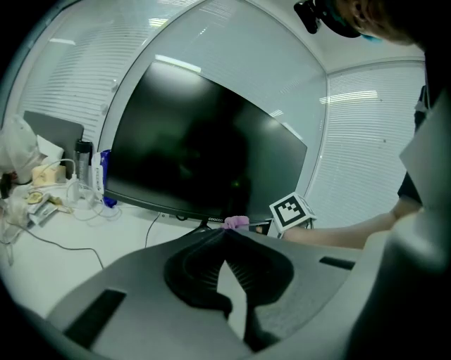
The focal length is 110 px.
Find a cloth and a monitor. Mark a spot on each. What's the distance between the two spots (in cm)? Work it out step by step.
Cloth: pixel (236, 222), depth ≈ 28.5 cm
Monitor: pixel (205, 155), depth ≈ 25.5 cm
Offset in the image plane ≈ 19.9 cm
Depth offset = 28.5 − 25.5 = 3.0 cm
Distance = √(offset in the image plane² + depth offset²) = √(19.9² + 3.0²) = 20.1 cm
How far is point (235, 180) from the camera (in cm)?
29.7
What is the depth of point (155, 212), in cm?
35.9
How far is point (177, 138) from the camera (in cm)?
22.5
